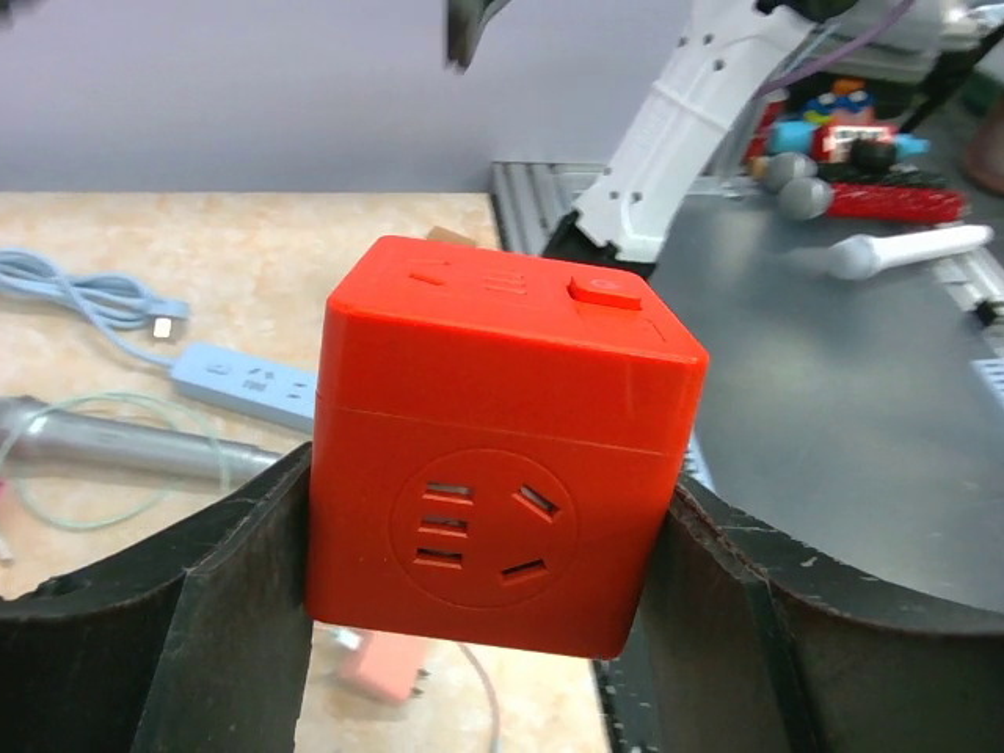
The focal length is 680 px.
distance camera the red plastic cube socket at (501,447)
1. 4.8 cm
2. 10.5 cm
2

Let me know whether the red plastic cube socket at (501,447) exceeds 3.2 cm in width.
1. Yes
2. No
1

